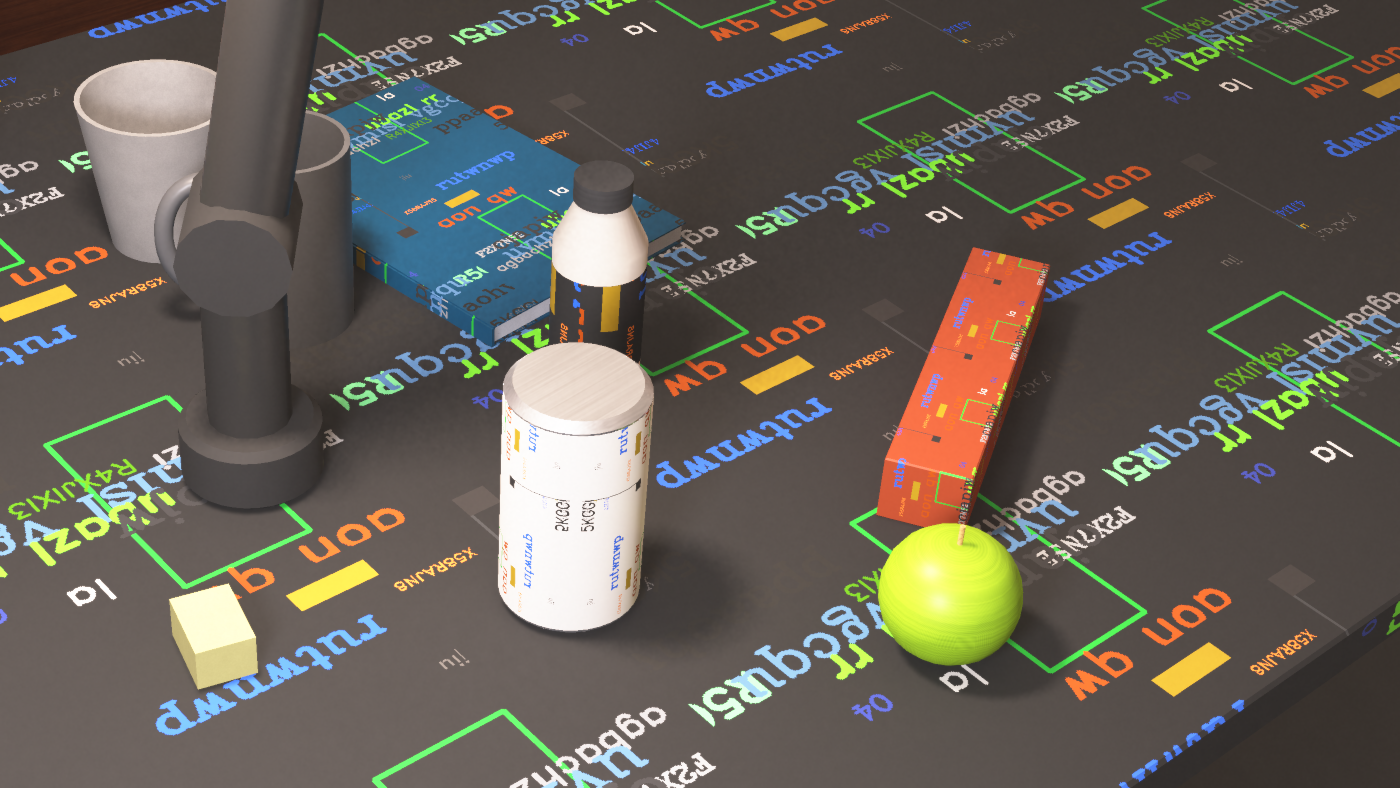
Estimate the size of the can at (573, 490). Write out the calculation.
Real size ≈ 13.3 cm
Endpoints: (568, 631), (580, 343)
Size in the image = √((580 − 568)² + (631 − 343)²) = 288 px
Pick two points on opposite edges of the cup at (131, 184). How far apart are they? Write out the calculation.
Real size ≈ 10.8 cm
Endpoints: (122, 252), (148, 60)
Size in the image = √((148 − 122)² + (252 − 60)²) = 194 px
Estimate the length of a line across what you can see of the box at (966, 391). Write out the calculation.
Real size ≈ 4.8 cm
Endpoints: (920, 374), (1008, 406)
Size in the image = √((1008 − 920)² + (406 − 374)²) = 94 px
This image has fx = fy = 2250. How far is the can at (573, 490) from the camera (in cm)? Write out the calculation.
Distance from the camera = focal length × real size ÷ size in the image = 2250 × 13.3 ÷ 288 = 103.9 cm
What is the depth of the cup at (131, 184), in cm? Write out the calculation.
Distance from the camera = focal length × real size ÷ size in the image = 2250 × 10.8 ÷ 194 = 125.3 cm
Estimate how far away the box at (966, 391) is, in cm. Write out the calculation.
Distance from the camera = focal length × real size ÷ size in the image = 2250 × 4.8 ÷ 94 = 114.9 cm
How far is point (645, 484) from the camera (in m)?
1.009
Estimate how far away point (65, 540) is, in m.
1.059
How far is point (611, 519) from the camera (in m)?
0.995
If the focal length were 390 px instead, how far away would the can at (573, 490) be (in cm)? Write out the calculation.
Distance from the camera = focal length × real size ÷ size in the image = 390 × 13.3 ÷ 288 = 18.0 cm
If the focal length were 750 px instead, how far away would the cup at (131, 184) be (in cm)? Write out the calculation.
Distance from the camera = focal length × real size ÷ size in the image = 750 × 10.8 ÷ 194 = 41.8 cm
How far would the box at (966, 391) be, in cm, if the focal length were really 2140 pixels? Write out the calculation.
Distance from the camera = focal length × real size ÷ size in the image = 2140 × 4.8 ÷ 94 = 109.3 cm
